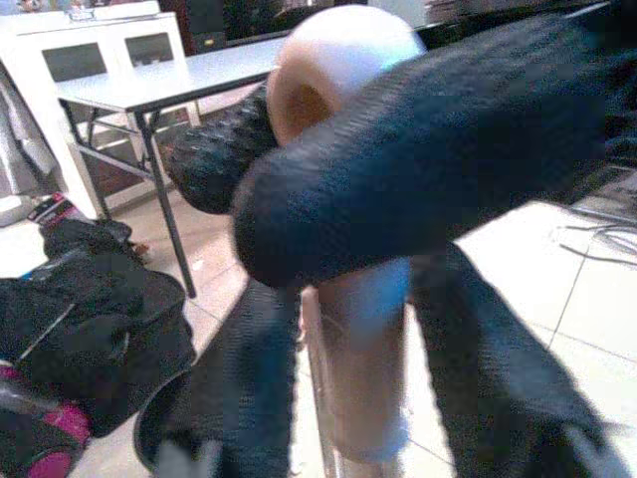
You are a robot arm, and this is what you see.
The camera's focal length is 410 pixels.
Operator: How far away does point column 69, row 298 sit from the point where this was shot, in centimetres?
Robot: 97.5
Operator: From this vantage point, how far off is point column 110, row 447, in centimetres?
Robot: 97.8
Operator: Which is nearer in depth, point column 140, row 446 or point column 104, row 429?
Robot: point column 140, row 446
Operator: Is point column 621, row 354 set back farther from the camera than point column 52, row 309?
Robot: Yes.
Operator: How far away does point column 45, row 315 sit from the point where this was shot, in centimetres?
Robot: 93.2
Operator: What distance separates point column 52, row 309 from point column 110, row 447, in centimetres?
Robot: 36.6
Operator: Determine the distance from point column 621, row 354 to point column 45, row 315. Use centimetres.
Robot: 148.0
